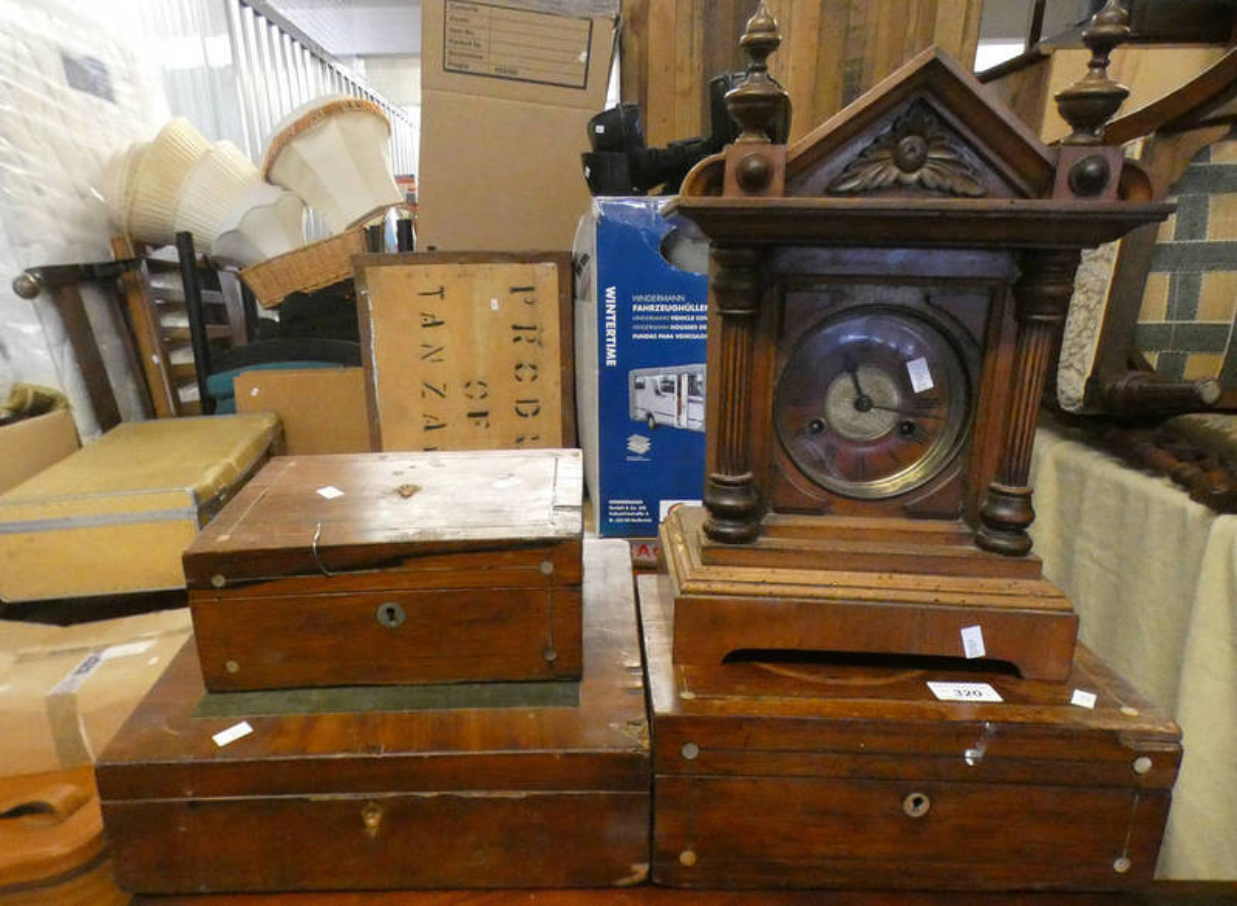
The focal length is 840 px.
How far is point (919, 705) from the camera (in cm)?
60.8
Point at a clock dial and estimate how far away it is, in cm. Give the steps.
Location: (872, 402)
Opposite edges: (783, 446), (960, 357)
Size in pixels = sqrt((960 - 783)^2 + (446 - 357)^2) = 198 px
Physical size: about 15.4 cm
Depth = focal length * physical size / size in pixels = 840 * 15.4 / 198 = 65.3 cm
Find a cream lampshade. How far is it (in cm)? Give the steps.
Location: (334, 158)
Opposite edges: (285, 119), (398, 203)
Size in pixels = sqrt((398 - 285)^2 + (203 - 119)^2) = 141 px
Physical size: about 29.0 cm
Depth = focal length * physical size / size in pixels = 840 * 29.0 / 141 = 172.8 cm
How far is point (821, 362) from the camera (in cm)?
64.9
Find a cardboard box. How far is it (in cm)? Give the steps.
Location: (639, 362)
Opposite edges: (636, 198), (642, 535)
Size in pixels = sqrt((642 - 636)^2 + (535 - 198)^2) = 337 px
Physical size: about 43.6 cm
Depth = focal length * physical size / size in pixels = 840 * 43.6 / 337 = 108.7 cm
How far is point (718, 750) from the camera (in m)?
0.604
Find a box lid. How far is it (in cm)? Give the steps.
Location: (404, 735)
Opposite edges: (98, 767), (640, 698)
Size in pixels = sqrt((640 - 98)^2 + (767 - 698)^2) = 546 px
Physical size: about 39.5 cm
Depth = focal length * physical size / size in pixels = 840 * 39.5 / 546 = 60.8 cm
